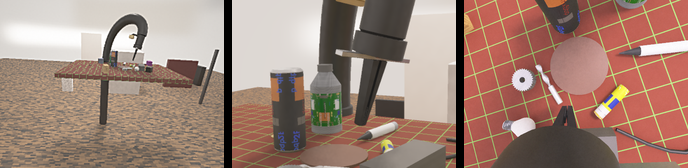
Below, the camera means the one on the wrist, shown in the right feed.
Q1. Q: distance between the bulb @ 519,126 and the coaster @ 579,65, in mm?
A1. 141 millimeters.

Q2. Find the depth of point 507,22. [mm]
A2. 243 millimeters.

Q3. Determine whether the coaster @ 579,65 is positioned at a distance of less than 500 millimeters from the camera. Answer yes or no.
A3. Yes.

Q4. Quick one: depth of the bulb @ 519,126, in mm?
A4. 207 millimeters.

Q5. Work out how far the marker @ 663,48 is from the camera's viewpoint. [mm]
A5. 195 millimeters.

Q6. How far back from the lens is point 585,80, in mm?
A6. 222 millimeters.

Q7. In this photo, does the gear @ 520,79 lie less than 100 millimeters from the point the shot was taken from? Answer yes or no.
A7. No.

